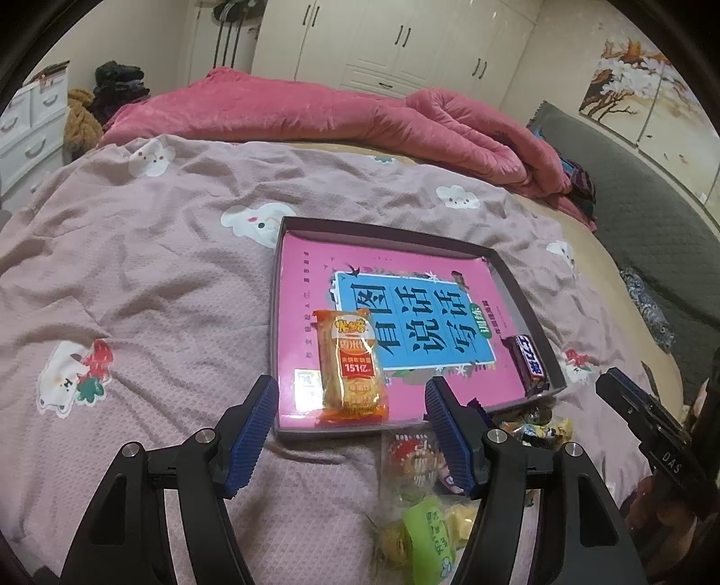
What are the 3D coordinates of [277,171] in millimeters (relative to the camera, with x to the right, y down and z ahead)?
(-114, -203, 366)

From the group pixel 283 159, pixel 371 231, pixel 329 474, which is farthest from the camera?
pixel 283 159

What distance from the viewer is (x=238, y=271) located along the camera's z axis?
0.811ft

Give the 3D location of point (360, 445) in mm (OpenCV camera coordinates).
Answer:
(4, 95, 175)

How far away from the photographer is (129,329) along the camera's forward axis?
18.4cm

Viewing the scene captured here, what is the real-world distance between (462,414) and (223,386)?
0.166m

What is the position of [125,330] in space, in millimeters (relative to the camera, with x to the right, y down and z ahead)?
(-200, 19, 182)

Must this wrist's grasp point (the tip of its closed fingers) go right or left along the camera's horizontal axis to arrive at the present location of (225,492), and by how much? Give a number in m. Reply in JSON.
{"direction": "left", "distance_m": 0.035}

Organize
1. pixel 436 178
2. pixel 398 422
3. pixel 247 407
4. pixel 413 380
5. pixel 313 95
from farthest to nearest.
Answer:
pixel 313 95, pixel 436 178, pixel 413 380, pixel 398 422, pixel 247 407

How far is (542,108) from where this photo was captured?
1331 millimetres

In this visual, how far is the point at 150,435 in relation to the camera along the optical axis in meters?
0.137

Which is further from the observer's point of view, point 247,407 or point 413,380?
point 413,380

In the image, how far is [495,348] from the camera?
28.4 centimetres

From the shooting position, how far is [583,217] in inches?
41.71

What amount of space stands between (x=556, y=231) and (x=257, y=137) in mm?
731

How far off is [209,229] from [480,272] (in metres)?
0.353

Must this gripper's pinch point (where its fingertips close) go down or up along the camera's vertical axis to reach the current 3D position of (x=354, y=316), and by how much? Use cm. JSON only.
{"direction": "up", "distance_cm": 2.8}

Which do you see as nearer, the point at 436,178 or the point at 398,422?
the point at 398,422

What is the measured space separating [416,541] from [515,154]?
1.081 metres

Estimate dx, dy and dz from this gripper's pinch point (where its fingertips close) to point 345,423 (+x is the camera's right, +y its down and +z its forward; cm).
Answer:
(-0.6, 4.6, 5.3)

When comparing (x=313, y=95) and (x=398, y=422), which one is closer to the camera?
(x=398, y=422)

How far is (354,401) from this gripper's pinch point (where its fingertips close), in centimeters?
6.2

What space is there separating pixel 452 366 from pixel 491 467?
0.197 metres

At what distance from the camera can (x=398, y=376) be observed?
233 mm

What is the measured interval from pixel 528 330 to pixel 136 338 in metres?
0.424

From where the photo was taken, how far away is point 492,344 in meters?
0.287

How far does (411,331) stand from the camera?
0.267 meters
